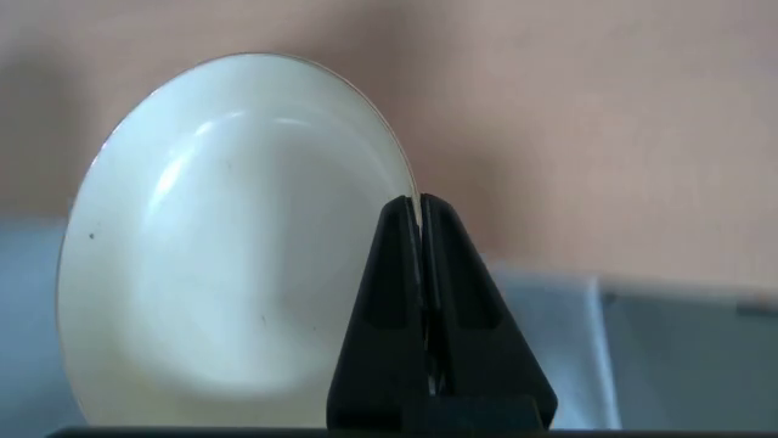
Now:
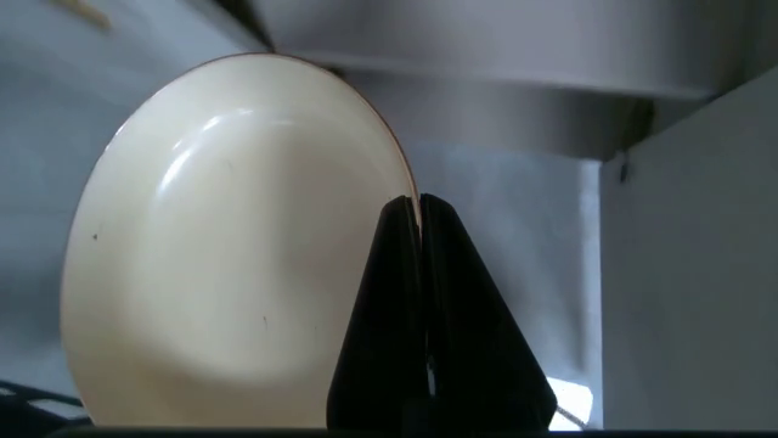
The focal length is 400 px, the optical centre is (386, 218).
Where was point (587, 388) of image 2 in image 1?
out of view
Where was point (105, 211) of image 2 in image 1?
moved
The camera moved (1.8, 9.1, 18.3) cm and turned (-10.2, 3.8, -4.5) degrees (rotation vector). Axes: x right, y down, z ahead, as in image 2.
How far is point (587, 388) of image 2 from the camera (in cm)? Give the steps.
Match in image 1: out of view, so can't triangulate
Estimated depth ≈ 68.9 cm
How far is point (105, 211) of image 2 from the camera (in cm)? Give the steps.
Match in image 1: it moved, so can't triangulate
Estimated depth ≈ 15.6 cm
